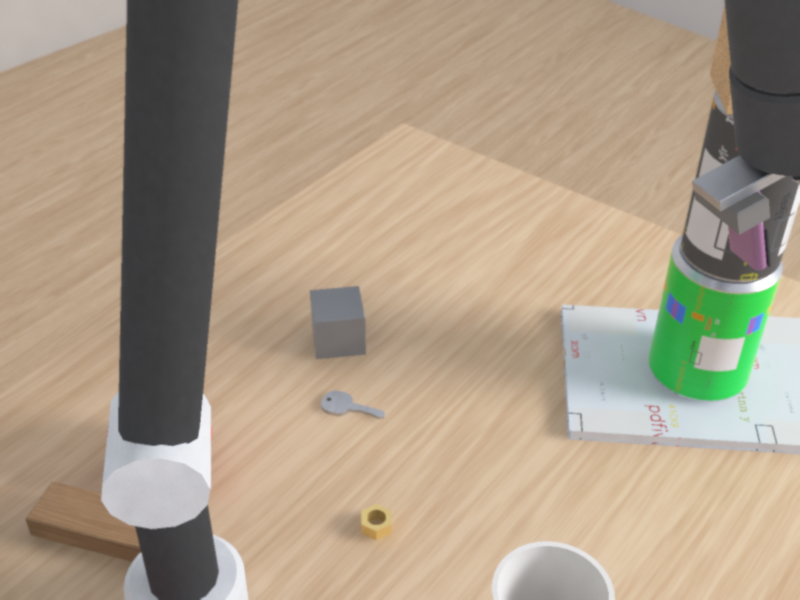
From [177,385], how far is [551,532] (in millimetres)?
302

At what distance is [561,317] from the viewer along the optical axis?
0.85 metres

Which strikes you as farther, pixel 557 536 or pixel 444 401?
pixel 444 401

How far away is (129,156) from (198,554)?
0.25 metres

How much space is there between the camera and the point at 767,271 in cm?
69.6

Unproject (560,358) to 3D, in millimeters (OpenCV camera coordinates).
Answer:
(124, 45, 819)

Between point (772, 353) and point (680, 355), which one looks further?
point (772, 353)

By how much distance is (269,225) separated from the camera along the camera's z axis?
94.9cm

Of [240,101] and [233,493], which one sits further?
[240,101]

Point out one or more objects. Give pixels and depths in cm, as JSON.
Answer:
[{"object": "key", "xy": [346, 405], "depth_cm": 77.3}, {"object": "nut", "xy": [378, 515], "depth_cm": 69.6}]

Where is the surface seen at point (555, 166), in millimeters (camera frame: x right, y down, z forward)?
(393, -337, 2686)

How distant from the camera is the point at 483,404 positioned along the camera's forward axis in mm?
781

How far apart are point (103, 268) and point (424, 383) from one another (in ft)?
5.58

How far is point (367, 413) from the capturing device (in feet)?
2.53

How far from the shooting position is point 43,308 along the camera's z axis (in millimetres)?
2247

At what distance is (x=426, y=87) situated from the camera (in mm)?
2993

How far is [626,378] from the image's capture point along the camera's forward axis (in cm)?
78.9

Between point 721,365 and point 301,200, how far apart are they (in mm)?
417
